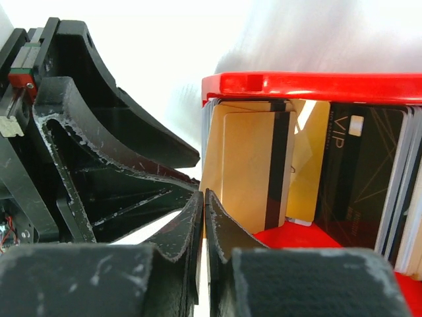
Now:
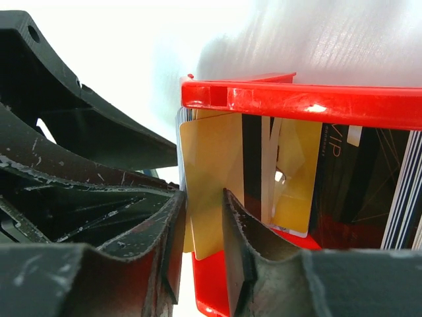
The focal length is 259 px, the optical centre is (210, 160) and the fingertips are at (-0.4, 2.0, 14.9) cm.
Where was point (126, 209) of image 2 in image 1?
[153, 200]
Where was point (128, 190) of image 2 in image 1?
[161, 180]
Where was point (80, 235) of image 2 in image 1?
[112, 221]
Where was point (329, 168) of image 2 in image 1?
[333, 158]
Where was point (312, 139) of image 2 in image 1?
[319, 135]
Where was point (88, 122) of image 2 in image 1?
[122, 121]
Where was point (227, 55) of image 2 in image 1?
[242, 67]
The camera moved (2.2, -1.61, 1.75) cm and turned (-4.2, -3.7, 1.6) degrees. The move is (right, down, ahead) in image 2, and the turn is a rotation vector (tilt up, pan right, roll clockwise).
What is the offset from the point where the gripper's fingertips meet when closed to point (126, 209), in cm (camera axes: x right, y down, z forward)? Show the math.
In image 1: (153, 200)
Lens distortion: small
Without the rotation = (153, 200) rotated by (4.2, 3.7, -1.6) degrees = (172, 182)
Disparity in x = 172 − 126 = 46 px
Pixels from centre = 172 − 210 = -38 px
Depth = (focal length × move right − pixels from centre × move ahead) / disparity = (259 × 2.2 − (-38) × 1.75) / 46 = (569.8 − (-66.5)) / 46 = 636.3 / 46 = 13.8 cm
Right of the camera = (x − centre x) × depth / focal length = (126 − 210) × 13.8 / 259 = -4.5 cm
Down from the camera = (y − centre y) × depth / focal length = (209 − 160) × 13.8 / 259 = 2.6 cm
Offset = (right, down, depth) − fingertips = (-4.5, 2.6, 13.8) − (-0.4, 2.0, 14.9) = (-4.1, 0.6, -1.1) cm
Is that point where the fingertips would close? maybe
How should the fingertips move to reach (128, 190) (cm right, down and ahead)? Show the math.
In image 1: (161, 180)
Lens distortion: small
Without the rotation = (161, 180) rotated by (4.2, 3.7, -1.6) degrees = (179, 162)
Disparity in x = 179 − 128 = 51 px
Pixels from centre = 179 − 210 = -31 px
Depth = (focal length × move right − pixels from centre × move ahead) / disparity = (259 × 2.2 − (-31) × 1.75) / 51 = (569.8 − (-54.25)) / 51 = 624.05 / 51 = 12.2 cm
Right of the camera = (x − centre x) × depth / focal length = (128 − 210) × 12.2 / 259 = -3.9 cm
Down from the camera = (y − centre y) × depth / focal length = (190 − 160) × 12.2 / 259 = 1.4 cm
Offset = (right, down, depth) − fingertips = (-3.9, 1.4, 12.2) − (-0.4, 2.0, 14.9) = (-3.5, -0.6, -2.7) cm
Is that point where the fingertips would close? no
